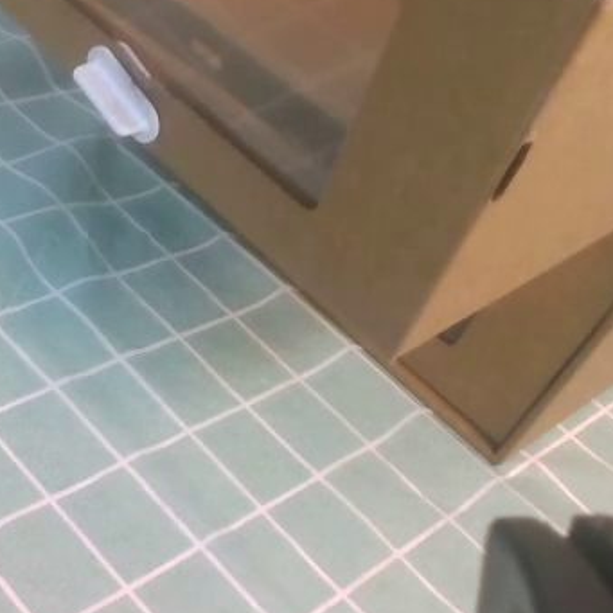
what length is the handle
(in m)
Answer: 0.038 m
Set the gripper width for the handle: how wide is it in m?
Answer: 0.015 m
